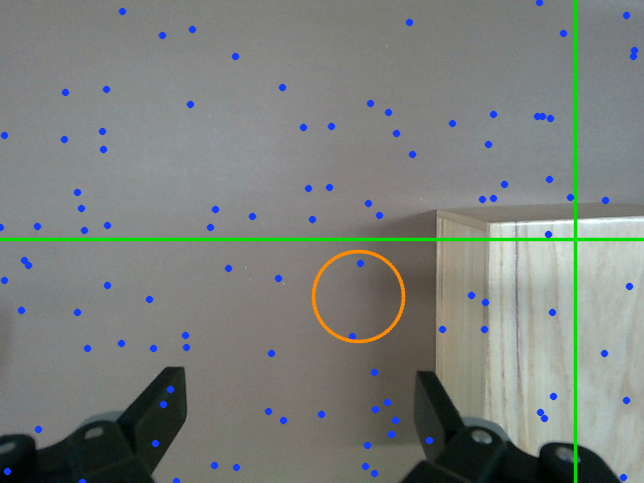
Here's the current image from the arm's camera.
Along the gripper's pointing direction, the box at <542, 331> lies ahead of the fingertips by 25.3 cm.
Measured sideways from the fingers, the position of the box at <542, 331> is 24.6 cm to the right.
